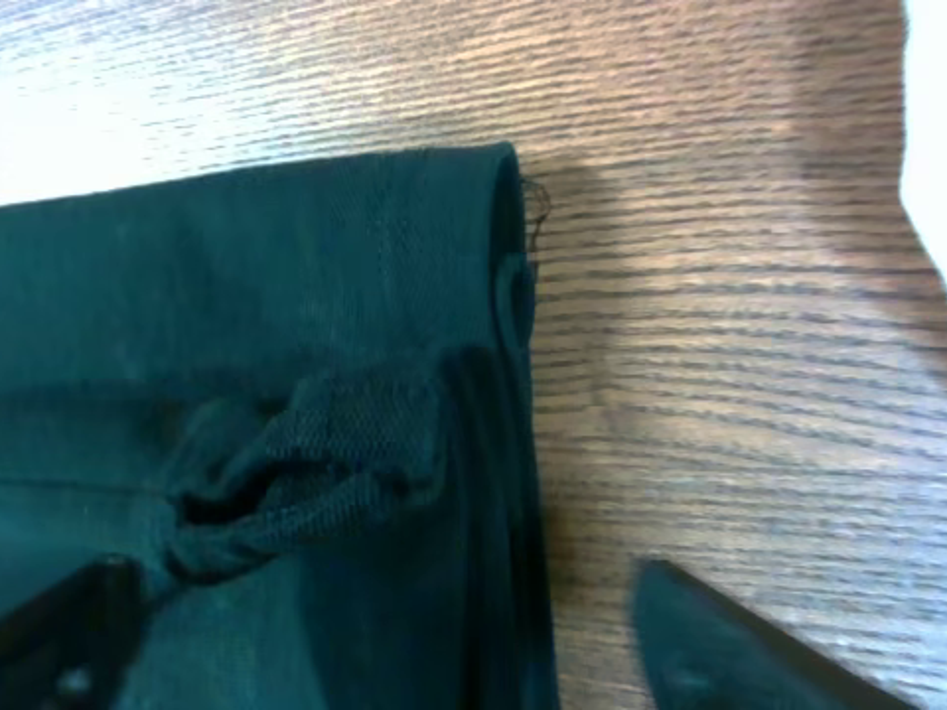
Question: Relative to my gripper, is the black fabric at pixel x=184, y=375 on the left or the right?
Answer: left

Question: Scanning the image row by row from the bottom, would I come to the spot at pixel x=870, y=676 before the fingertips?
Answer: yes

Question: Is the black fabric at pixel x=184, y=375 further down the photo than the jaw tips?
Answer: no

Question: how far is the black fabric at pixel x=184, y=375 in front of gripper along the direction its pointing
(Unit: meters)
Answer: 0.050 meters

